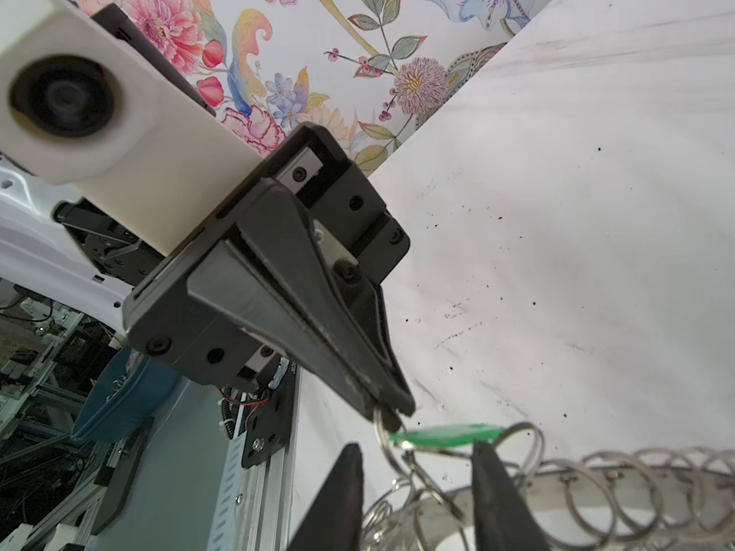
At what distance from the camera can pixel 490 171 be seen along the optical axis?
15.79 inches

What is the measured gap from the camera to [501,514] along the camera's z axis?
0.232 ft

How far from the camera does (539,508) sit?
0.688 feet

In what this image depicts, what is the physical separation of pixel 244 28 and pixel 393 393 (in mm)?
612

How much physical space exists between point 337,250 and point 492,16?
57.5 centimetres

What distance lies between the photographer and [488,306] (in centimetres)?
31.3

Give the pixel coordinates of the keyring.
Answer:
[623,493]

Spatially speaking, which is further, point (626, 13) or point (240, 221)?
point (626, 13)

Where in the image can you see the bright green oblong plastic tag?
(447, 434)

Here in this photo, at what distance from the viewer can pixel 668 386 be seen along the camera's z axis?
0.192 meters

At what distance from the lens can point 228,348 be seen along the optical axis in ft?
0.531

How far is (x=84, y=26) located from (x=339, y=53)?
558 mm

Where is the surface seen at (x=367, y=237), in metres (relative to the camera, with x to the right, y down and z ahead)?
(0.001, -0.017, 0.178)

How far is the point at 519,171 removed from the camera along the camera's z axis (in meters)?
0.367

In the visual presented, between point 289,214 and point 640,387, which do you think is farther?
point 640,387

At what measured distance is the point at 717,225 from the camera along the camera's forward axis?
0.680 ft

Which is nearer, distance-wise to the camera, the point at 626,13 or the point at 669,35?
the point at 669,35

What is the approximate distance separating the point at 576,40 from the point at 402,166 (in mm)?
267

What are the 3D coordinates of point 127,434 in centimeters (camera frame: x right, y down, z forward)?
(-43.5, 27.0, 80.3)
